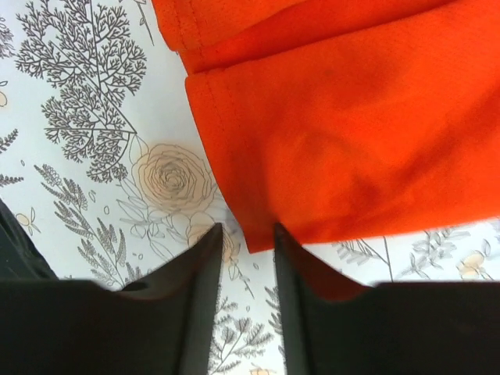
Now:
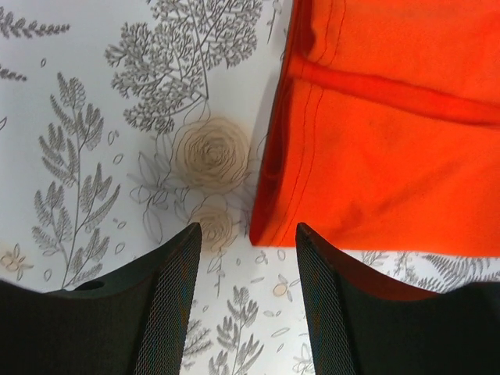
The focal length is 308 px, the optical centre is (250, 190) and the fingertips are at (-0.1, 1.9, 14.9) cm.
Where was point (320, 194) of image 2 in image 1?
[295, 185]
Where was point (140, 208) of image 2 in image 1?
[145, 241]
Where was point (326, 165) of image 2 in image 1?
[283, 152]
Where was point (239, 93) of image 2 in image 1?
[159, 113]
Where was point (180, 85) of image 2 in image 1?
[108, 133]
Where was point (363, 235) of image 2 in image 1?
[392, 215]
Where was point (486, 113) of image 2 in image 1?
out of view
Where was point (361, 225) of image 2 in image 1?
[382, 204]
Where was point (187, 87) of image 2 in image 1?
[114, 132]
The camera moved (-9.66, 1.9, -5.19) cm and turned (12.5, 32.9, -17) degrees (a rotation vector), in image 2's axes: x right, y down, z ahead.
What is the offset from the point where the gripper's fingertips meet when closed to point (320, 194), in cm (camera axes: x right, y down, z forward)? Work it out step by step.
Match in image 1: (295, 185)
Lens distortion: small
Corrected for the turn = (295, 185) rotated by (-12.5, -32.9, 17) degrees = (98, 243)
Parallax in x = 98 - 320 = -222 px
Pixels from centre = 98 - 250 = -152 px
Depth = (focal length * move right - pixels from centre * move ahead) / parallax = (308 * (-9.66) - (-152) * (-5.19)) / (-222) = (-2975.28 - 788.88) / (-222) = -3764.16 / (-222) = 17.0 cm
Right of the camera = (x - centre x) * depth / focal length = (320 - 250) * 17.0 / 308 = 3.9 cm
Down from the camera = (y - centre y) * depth / focal length = (194 - 190) * 17.0 / 308 = 0.2 cm
Offset = (right, down, depth) - fingertips = (3.9, 0.2, 17.0) - (-0.1, 1.9, 14.9) = (4.0, -1.7, 2.1) cm
Between the fingers? no
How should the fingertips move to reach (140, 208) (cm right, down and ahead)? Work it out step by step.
Match in image 1: (145, 241)
Lens distortion: small
Corrected for the turn = (145, 241) rotated by (-12.5, -32.9, 17) degrees = (-195, 272)
Parallax in x = -195 - 140 = -335 px
Pixels from centre = -195 - 250 = -445 px
Depth = (focal length * move right - pixels from centre * move ahead) / parallax = (308 * (-9.66) - (-445) * (-5.19)) / (-335) = (-2975.28 - 2309.55) / (-335) = -5284.83 / (-335) = 15.8 cm
Right of the camera = (x - centre x) * depth / focal length = (140 - 250) * 15.8 / 308 = -5.6 cm
Down from the camera = (y - centre y) * depth / focal length = (208 - 190) * 15.8 / 308 = 0.9 cm
Offset = (right, down, depth) - fingertips = (-5.6, 0.9, 15.8) - (-0.1, 1.9, 14.9) = (-5.5, -1.0, 0.9) cm
Between the fingers? no
